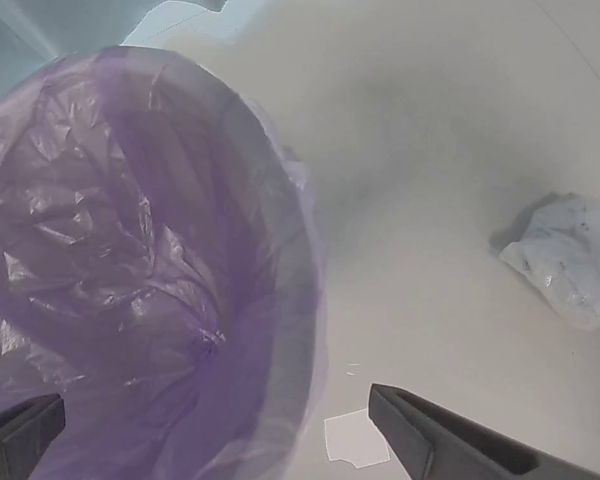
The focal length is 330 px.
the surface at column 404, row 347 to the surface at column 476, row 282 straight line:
4 inches
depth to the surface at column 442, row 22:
15 inches
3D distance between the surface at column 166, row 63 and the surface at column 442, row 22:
17 inches
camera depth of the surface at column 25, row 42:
14 inches
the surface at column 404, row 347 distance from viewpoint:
12 inches
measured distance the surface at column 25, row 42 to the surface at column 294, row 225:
23 inches
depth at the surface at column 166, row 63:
4 inches
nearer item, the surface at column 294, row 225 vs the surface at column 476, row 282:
the surface at column 294, row 225
